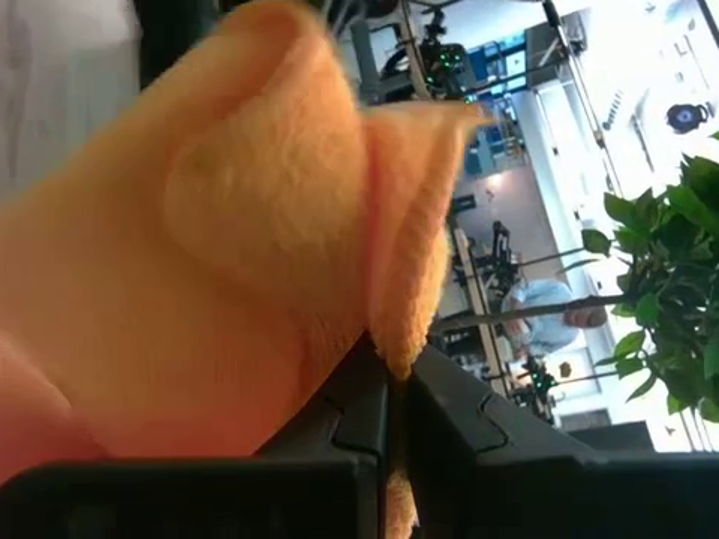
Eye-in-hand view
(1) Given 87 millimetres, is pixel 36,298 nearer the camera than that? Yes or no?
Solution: no
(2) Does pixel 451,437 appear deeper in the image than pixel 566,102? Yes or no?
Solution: no
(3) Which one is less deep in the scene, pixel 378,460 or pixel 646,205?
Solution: pixel 378,460
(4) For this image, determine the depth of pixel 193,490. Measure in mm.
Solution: approx. 35 millimetres
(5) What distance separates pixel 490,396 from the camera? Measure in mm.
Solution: approx. 75 millimetres
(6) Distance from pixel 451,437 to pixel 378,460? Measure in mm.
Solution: approx. 14 millimetres
